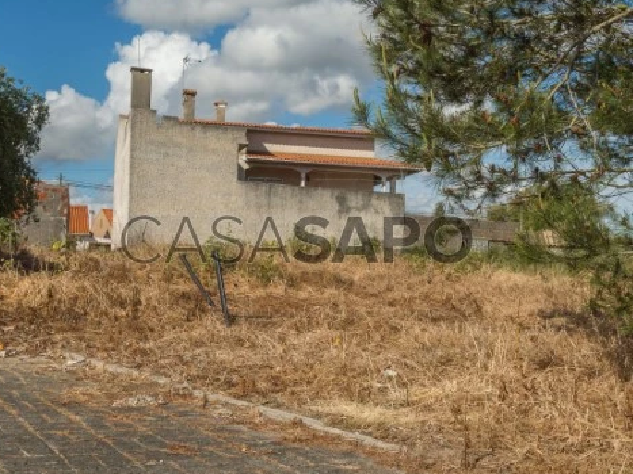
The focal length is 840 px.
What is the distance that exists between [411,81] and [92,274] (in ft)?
22.5

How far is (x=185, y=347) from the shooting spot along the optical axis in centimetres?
847

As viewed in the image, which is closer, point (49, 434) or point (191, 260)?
point (49, 434)

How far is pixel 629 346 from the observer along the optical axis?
6996mm

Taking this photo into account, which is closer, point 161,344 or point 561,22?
point 561,22

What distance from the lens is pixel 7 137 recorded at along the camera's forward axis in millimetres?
14704

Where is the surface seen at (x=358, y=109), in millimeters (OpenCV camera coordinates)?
(298, -912, 6005)

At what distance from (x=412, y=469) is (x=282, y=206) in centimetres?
1812

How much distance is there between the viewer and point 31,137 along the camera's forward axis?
1576cm

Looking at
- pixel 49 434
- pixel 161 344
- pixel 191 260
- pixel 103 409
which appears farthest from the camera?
pixel 191 260

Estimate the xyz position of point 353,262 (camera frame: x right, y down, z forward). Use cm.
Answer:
(68, 47, 1580)

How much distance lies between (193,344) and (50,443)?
4.11 meters

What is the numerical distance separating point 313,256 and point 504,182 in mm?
11033

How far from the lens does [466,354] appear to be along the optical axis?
704 cm

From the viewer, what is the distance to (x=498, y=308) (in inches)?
428

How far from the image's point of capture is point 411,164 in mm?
6075

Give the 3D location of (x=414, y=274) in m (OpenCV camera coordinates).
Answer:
(1.66, 0.63, 14.35)

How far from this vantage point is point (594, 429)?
4.83 m

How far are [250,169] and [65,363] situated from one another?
20.8 metres

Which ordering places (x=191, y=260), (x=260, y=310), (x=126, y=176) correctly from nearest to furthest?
(x=260, y=310), (x=191, y=260), (x=126, y=176)

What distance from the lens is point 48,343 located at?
898 centimetres

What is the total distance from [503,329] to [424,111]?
11.9 feet
